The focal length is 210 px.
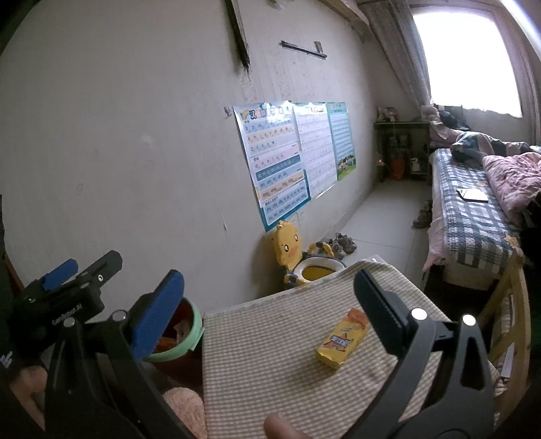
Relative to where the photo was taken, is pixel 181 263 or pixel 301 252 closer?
pixel 181 263

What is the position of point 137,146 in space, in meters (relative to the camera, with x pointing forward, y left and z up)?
(0.533, 0.413, 0.209)

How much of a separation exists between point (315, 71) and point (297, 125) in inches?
20.01

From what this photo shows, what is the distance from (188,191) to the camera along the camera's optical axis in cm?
68.9

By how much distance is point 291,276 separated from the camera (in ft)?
2.914

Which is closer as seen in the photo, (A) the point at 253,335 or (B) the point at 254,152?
(A) the point at 253,335

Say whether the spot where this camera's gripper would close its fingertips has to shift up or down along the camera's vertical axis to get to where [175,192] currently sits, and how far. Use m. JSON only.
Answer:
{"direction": "up", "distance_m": 0.104}

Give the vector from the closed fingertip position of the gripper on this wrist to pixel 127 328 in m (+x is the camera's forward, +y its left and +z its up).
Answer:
(-0.063, 0.065, -0.015)

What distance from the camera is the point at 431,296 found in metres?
0.484

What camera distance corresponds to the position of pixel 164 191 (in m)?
0.624

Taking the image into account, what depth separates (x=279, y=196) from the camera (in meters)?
1.023

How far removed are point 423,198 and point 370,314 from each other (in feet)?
6.972

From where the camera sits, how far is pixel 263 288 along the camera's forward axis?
1.018 m

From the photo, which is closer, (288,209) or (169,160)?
(169,160)

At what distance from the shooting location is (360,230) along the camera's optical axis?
1.479m

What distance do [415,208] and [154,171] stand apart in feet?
6.277

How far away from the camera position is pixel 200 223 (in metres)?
0.739

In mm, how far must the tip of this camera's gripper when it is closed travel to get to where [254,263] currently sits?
855

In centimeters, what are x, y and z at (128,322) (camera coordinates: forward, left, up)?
(6.6, 6.2, -4.9)

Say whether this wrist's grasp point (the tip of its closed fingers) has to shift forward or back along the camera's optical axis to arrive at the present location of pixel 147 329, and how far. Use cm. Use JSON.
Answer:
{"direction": "back", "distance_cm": 5.7}

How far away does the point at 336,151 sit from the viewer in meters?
1.405

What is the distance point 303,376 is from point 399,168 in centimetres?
247.2

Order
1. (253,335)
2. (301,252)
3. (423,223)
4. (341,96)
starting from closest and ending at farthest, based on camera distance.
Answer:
1. (253,335)
2. (301,252)
3. (423,223)
4. (341,96)

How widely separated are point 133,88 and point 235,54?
0.485m

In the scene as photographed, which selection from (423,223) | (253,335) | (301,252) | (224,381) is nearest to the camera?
(224,381)

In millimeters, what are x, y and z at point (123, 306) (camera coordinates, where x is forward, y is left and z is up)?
(532, 503, -326)

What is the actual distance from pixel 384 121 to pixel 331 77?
3.779 feet
